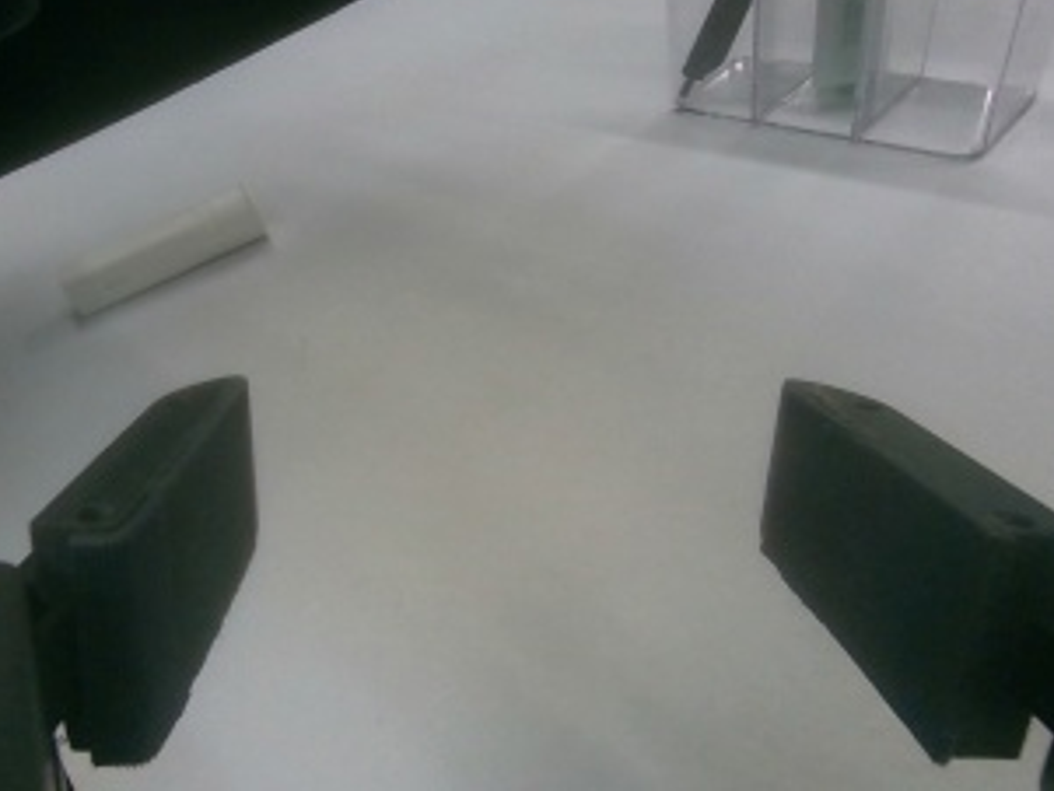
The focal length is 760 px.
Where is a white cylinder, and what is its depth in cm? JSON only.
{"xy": [162, 253], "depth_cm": 32.8}
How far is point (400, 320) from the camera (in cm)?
27.8
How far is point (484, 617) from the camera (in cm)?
18.3
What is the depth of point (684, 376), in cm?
22.6
